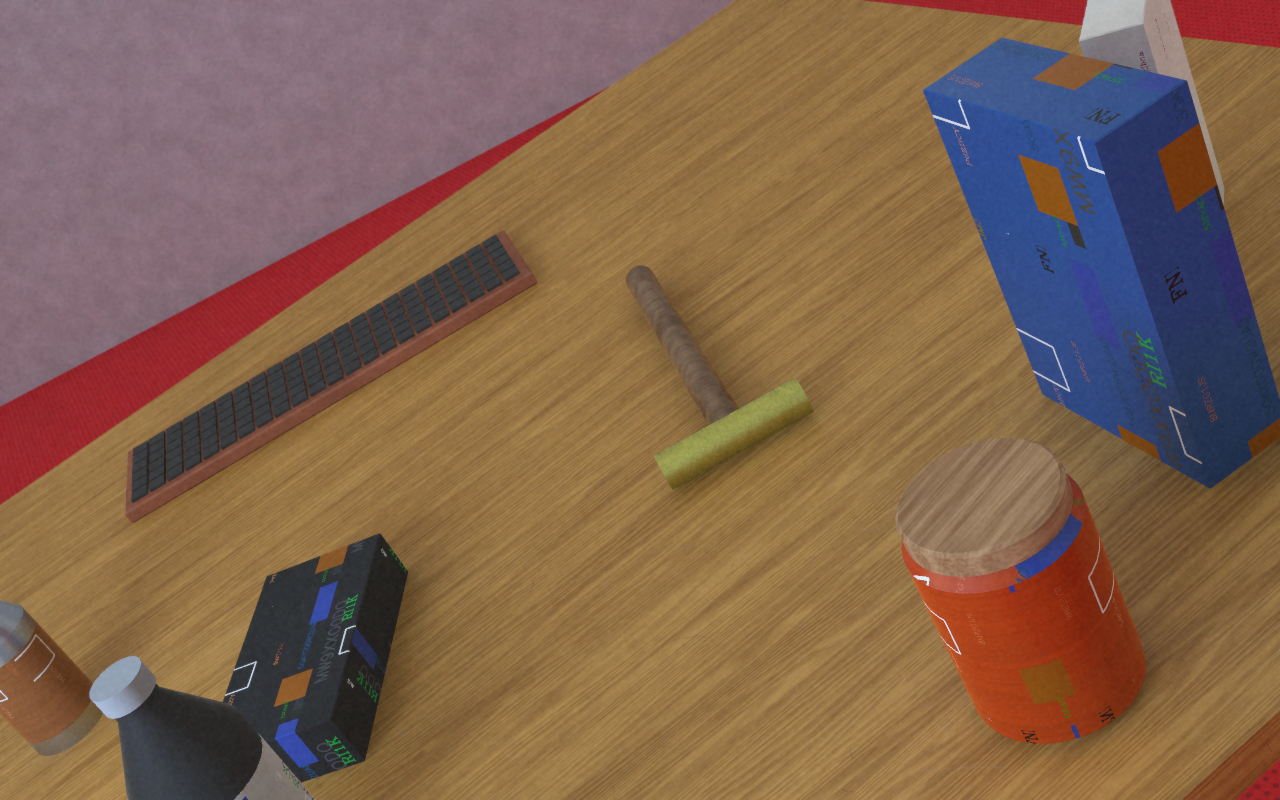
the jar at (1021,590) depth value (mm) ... 650
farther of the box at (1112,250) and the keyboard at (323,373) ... keyboard
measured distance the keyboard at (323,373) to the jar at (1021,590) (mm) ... 898
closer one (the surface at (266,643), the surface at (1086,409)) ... surface at (1086,409)
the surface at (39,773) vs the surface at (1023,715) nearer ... surface at (1023,715)
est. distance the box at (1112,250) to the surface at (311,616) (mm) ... 585
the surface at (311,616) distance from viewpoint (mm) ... 1022
